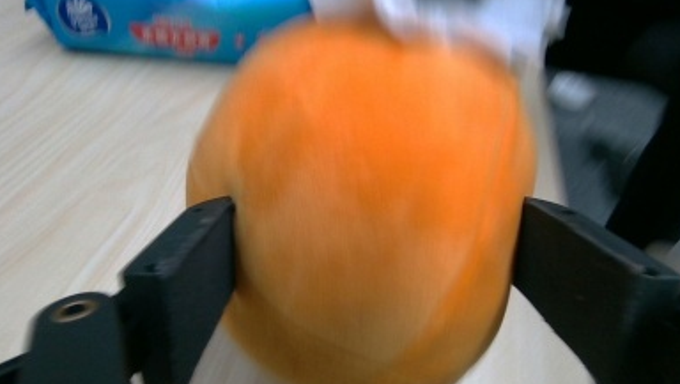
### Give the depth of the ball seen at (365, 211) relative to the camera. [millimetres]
72 millimetres

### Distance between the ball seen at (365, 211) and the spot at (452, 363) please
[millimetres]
37 millimetres

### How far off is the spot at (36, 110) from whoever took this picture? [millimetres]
242 millimetres

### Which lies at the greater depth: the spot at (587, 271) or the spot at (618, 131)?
The spot at (618, 131)

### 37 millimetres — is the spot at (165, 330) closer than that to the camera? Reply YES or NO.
NO

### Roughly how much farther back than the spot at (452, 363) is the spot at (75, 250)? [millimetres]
102 millimetres

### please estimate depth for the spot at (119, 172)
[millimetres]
214 millimetres

